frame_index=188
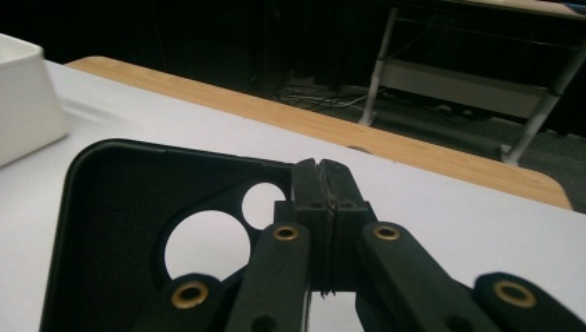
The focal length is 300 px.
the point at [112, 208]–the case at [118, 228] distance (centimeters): 0.6
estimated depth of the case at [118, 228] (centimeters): 8.0
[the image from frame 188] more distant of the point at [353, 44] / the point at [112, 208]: point at [353, 44]
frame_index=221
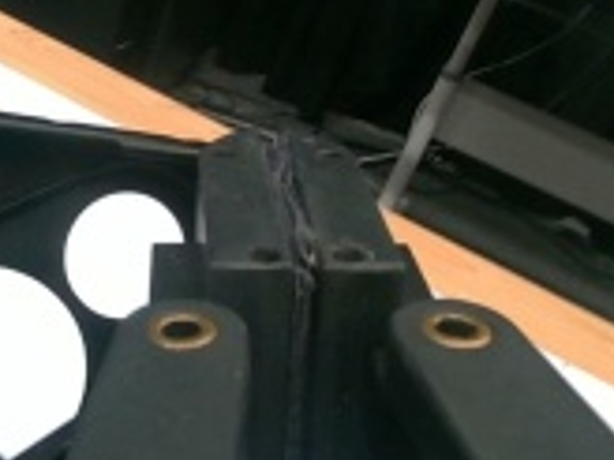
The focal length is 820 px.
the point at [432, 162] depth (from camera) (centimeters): 208.8
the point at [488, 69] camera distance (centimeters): 183.6
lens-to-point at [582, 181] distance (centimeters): 171.4
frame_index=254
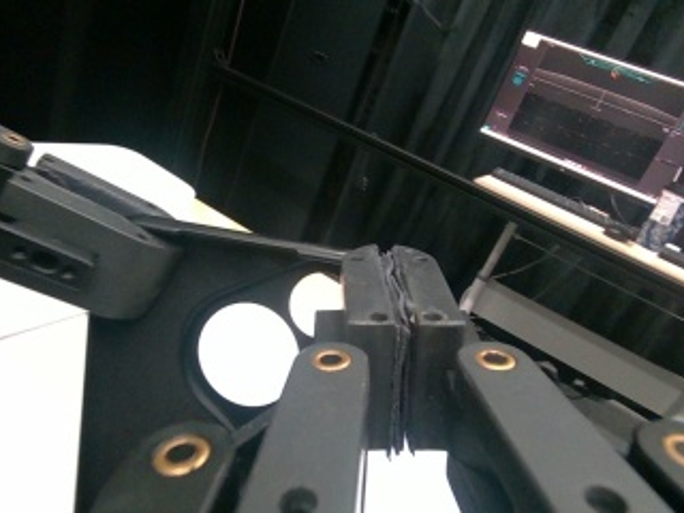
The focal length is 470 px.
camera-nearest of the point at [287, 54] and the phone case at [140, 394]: phone case at [140, 394]
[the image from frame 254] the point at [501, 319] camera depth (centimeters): 172.3
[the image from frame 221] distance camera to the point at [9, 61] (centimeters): 49.8
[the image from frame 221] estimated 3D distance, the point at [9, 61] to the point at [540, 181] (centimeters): 141.1
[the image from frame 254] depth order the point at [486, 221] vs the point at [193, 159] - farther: point at [486, 221]
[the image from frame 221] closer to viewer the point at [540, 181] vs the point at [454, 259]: point at [454, 259]
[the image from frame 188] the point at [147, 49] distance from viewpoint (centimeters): 133.1
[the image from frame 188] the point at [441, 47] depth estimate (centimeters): 163.7
